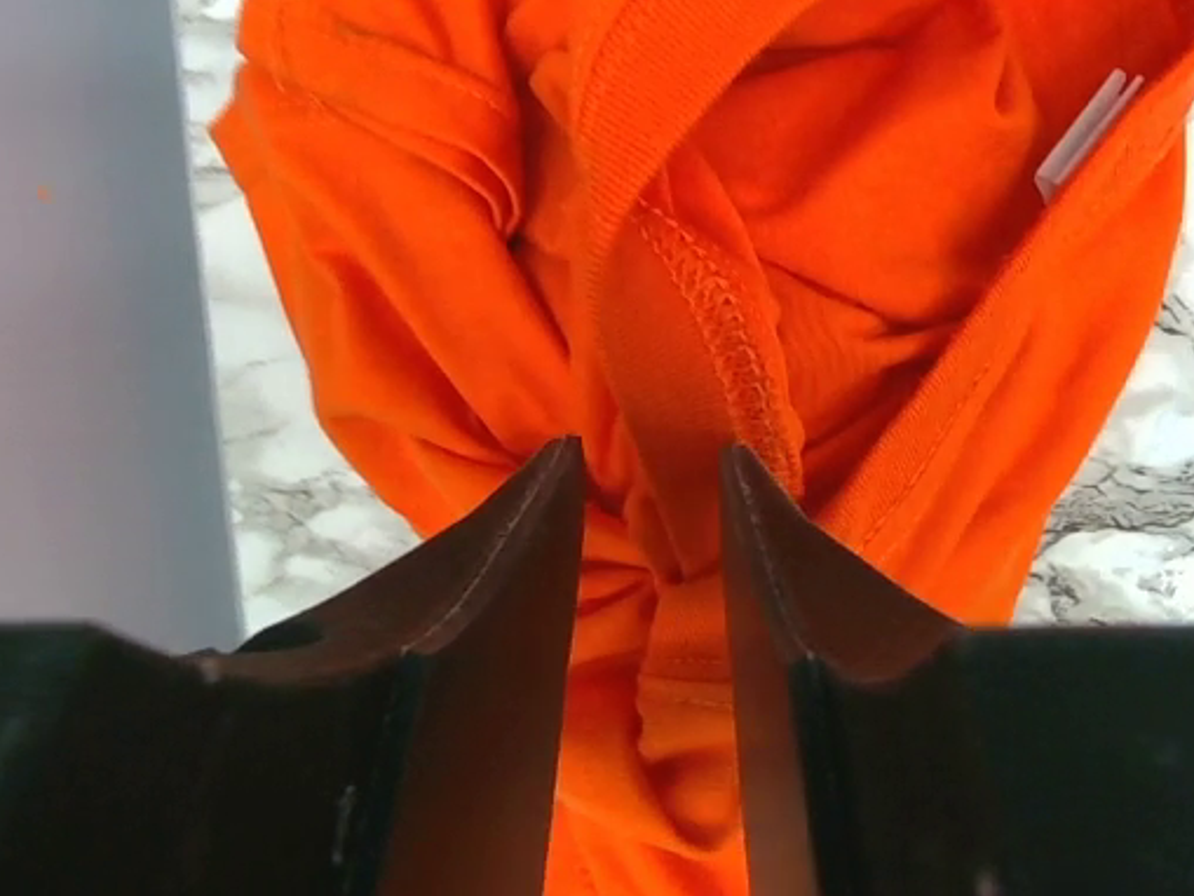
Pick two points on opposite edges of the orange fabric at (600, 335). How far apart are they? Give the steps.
True size ≈ 19.1 cm
Endpoints: (299, 335), (1143, 335)
Size in pixels = 1143 - 299 = 844 px
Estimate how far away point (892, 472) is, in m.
0.161
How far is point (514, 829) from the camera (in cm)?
9.2
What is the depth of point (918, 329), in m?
0.171
